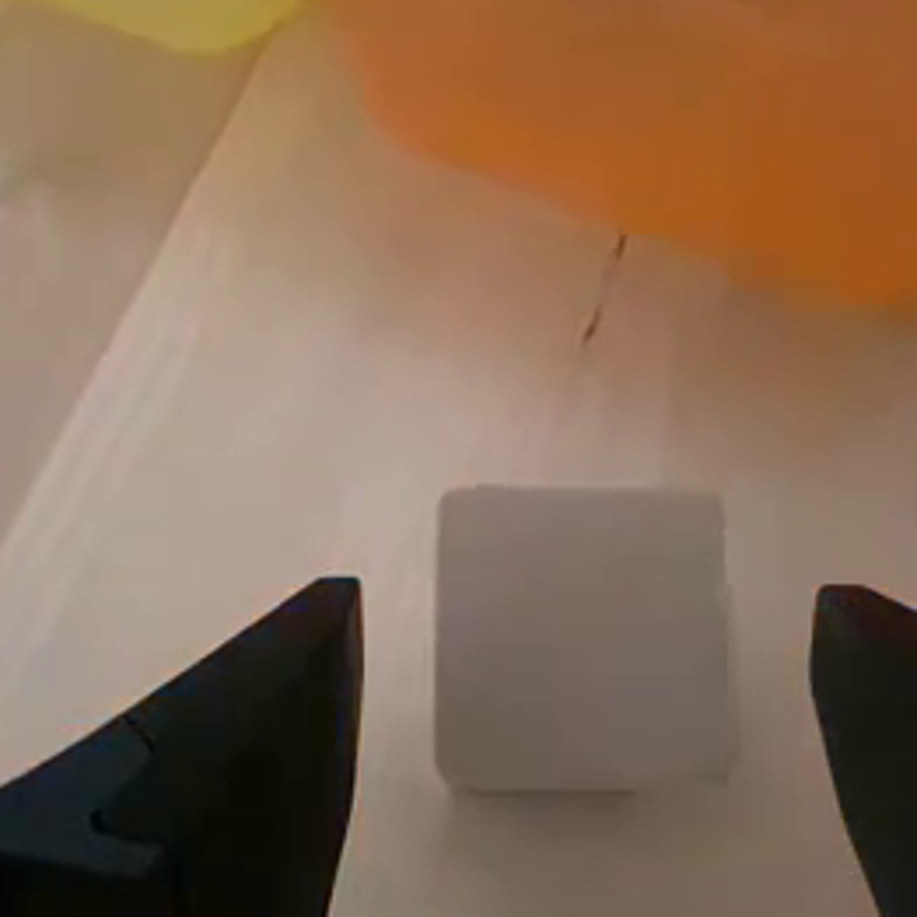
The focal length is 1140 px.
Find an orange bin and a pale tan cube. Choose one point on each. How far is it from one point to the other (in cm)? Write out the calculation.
Orange bin: at (904, 134), depth ~ 13.8 cm
Pale tan cube: at (579, 631), depth ~ 11.4 cm
Difference in the image plane ~ 7.1 cm
Depth difference = 13.8 - 11.4 = 2.4 cm
Distance = sqrt(difference in the image plane**2 + depth difference**2) = sqrt(7.1**2 + 2.4**2) = 7.5 cm
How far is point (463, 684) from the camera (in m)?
0.113
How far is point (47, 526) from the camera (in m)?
0.180
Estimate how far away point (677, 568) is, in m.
0.116
